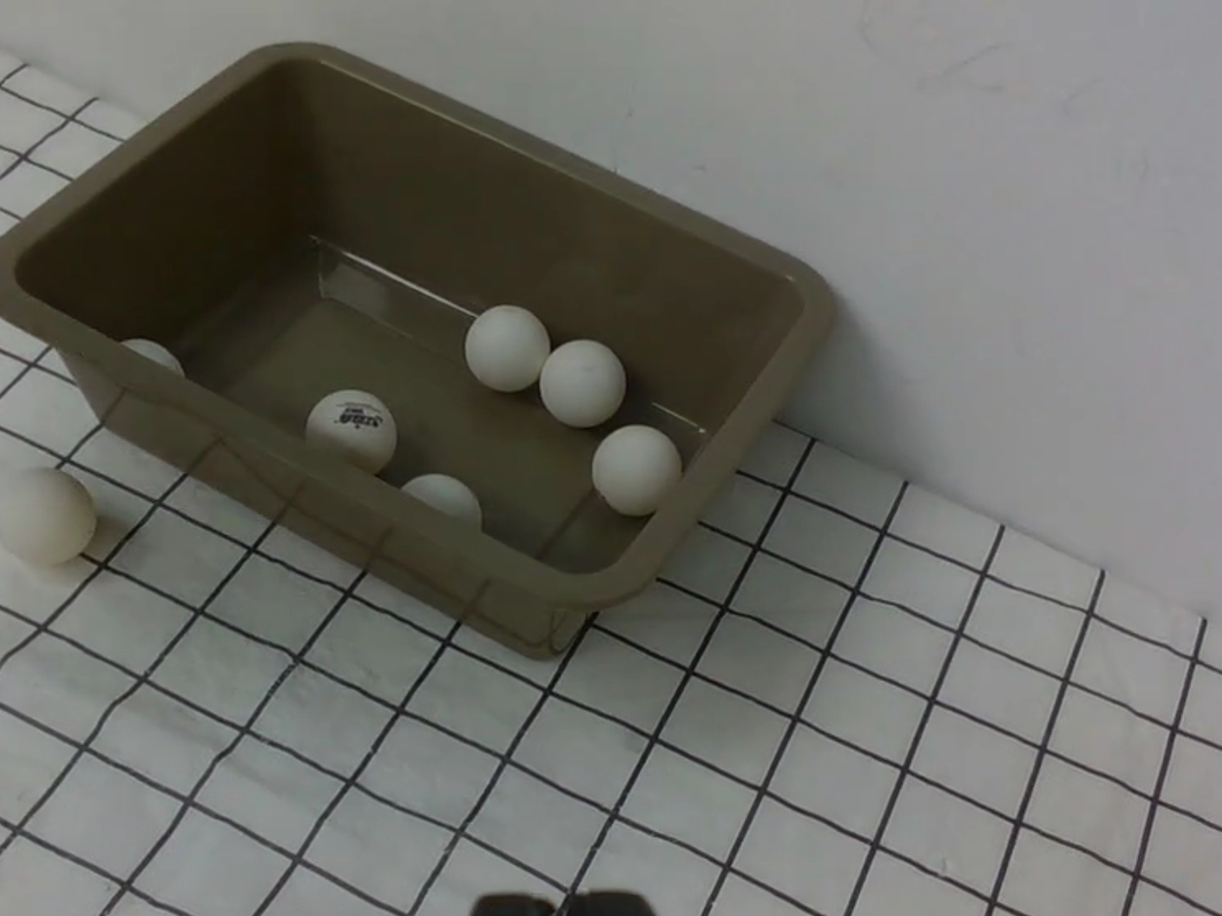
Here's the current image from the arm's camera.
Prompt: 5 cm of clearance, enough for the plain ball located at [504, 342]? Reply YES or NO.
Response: YES

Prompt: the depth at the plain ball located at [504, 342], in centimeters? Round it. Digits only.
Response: 70

